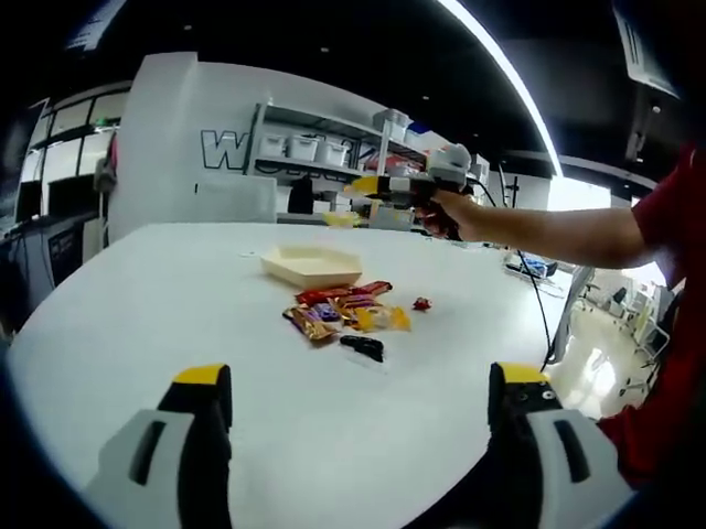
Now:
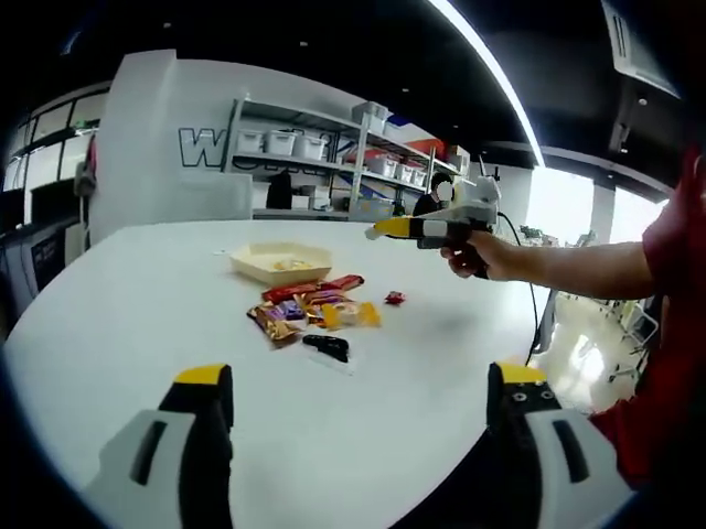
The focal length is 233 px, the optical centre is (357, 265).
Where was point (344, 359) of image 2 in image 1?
[380, 359]
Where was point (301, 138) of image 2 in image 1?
[323, 143]
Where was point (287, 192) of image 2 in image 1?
[308, 197]
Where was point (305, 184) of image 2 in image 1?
[326, 190]
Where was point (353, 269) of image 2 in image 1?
[381, 275]
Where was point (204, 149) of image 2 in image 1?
[226, 151]
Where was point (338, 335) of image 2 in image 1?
[373, 337]
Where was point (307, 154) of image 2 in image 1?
[329, 160]
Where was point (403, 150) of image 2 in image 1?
[423, 158]
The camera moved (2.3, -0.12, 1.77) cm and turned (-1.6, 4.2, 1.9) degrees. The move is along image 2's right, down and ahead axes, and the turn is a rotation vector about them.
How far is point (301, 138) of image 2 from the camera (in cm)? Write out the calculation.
In image 1: (323, 143)
Lens distortion: too large to triangulate
Estimated depth ≈ 204.3 cm
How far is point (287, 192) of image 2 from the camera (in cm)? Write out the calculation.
In image 1: (308, 197)
Lens distortion: small
Corrected for the turn = (308, 197) rotated by (1.6, -4.2, -1.9) degrees = (287, 191)
Parallax in y = 191 - 192 = -1 px, too small to triangulate
Estimated depth ≈ 244.4 cm
